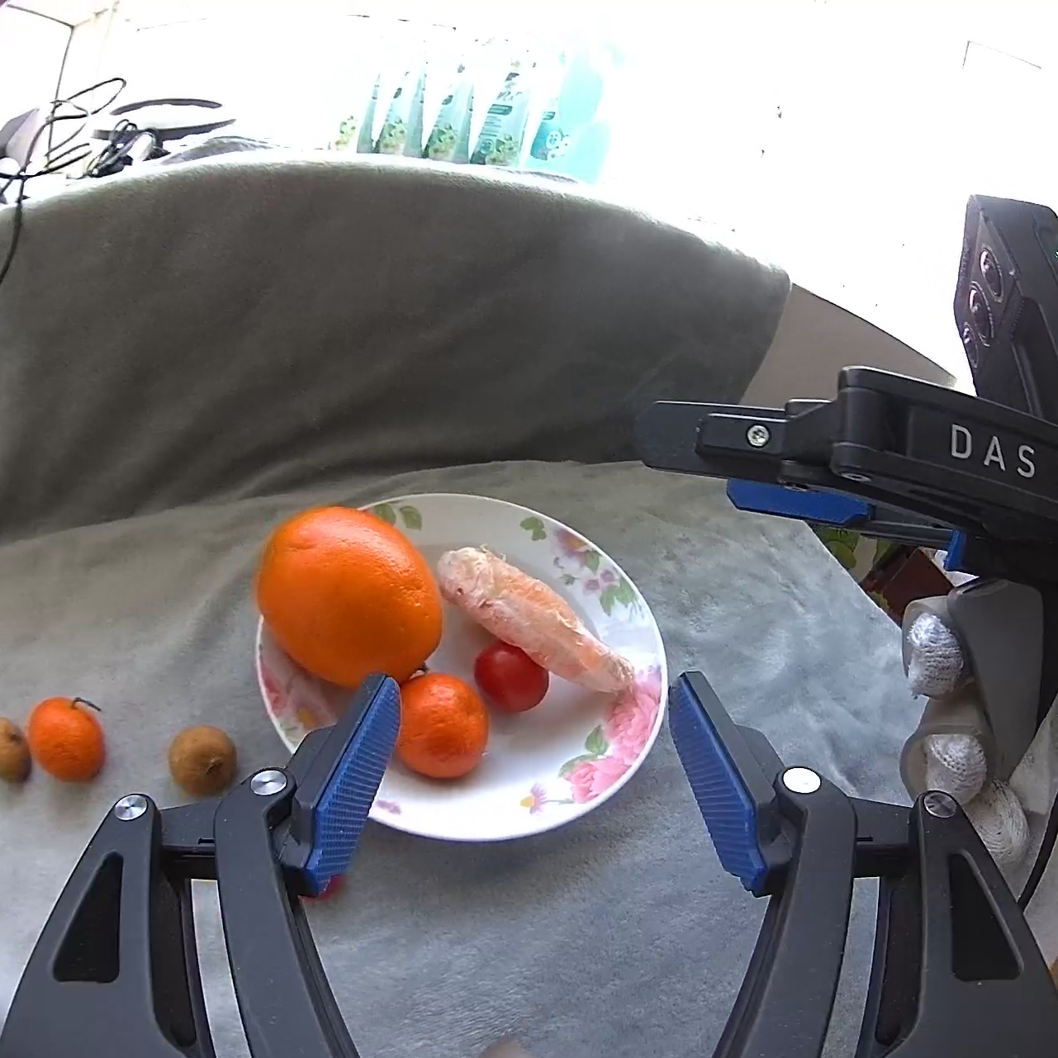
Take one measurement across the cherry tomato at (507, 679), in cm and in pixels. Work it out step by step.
Actual size ≈ 3.3 cm
Opposite edges: (478, 655), (538, 704)
Size in pixels = √((538 − 478)² + (704 − 655)²) = 77 px
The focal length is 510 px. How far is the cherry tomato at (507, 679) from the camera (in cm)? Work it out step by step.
Distance from the camera = focal length × actual size / size in pixels = 510 × 3.3 / 77 = 21.9 cm
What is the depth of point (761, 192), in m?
1.069
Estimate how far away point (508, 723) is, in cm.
21.3
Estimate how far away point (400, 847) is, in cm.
16.4
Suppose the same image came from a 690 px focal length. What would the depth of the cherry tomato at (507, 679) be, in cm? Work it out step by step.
Distance from the camera = focal length × actual size / size in pixels = 690 × 3.3 / 77 = 29.6 cm
